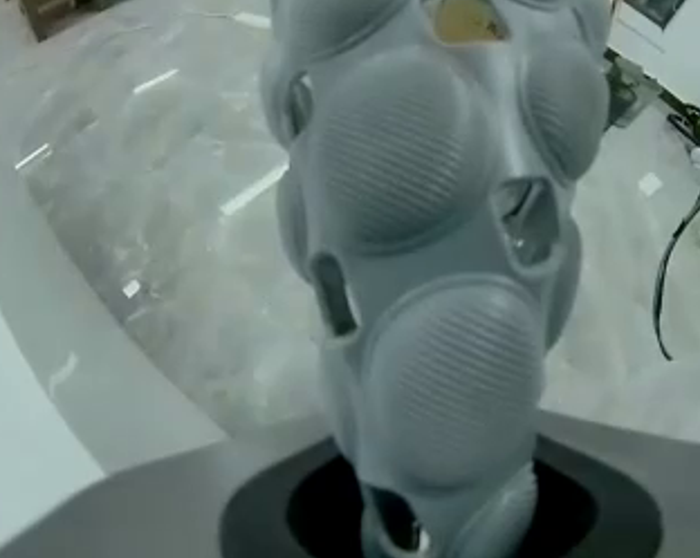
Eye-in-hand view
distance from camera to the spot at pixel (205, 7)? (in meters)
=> 1.58 m
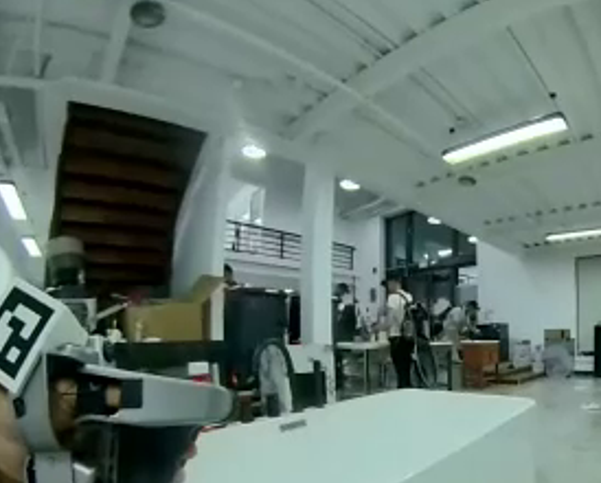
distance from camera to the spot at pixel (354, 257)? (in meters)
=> 6.28 m
